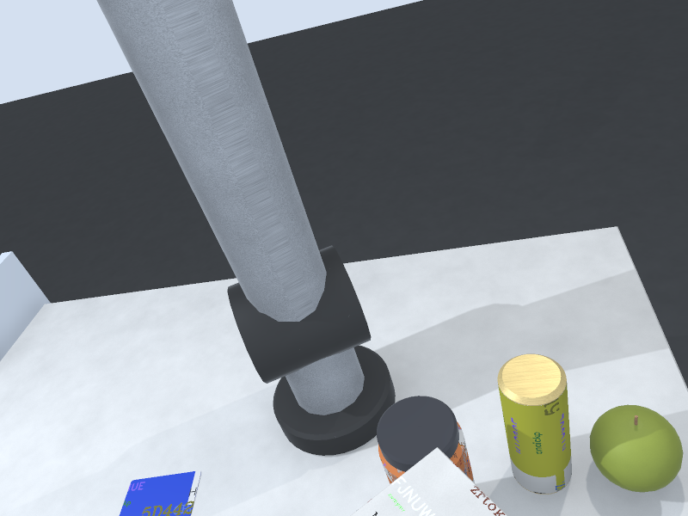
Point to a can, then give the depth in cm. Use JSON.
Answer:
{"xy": [537, 422], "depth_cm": 46.0}

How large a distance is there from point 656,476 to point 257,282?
362 mm

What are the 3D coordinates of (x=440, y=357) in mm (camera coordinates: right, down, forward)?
(114, 117, 684)

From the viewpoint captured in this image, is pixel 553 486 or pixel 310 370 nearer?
pixel 553 486

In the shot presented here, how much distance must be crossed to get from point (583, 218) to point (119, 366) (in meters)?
1.532

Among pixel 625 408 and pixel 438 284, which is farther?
pixel 438 284

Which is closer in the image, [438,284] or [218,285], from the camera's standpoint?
[438,284]

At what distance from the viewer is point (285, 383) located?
2.188 ft

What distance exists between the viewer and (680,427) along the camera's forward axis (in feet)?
1.770

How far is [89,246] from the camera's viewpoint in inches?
103.71

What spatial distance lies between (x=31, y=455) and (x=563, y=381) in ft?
2.131

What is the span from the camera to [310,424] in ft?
2.005

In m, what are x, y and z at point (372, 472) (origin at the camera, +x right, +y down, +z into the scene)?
(0.029, 0.217, 0.587)

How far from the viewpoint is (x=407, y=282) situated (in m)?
0.809

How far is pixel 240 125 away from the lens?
1.311 feet

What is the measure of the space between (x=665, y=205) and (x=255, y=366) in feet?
5.561

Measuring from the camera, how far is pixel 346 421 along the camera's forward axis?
0.602 m

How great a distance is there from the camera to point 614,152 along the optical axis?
2122 mm
